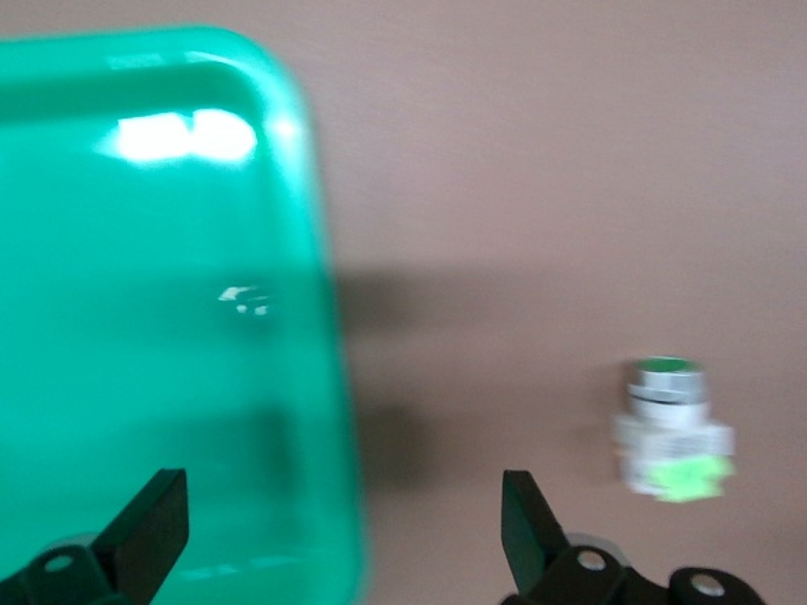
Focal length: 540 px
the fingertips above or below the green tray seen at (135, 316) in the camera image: Below.
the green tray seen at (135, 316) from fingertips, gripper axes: Left: 10 centimetres / up: 4 centimetres / forward: 8 centimetres.
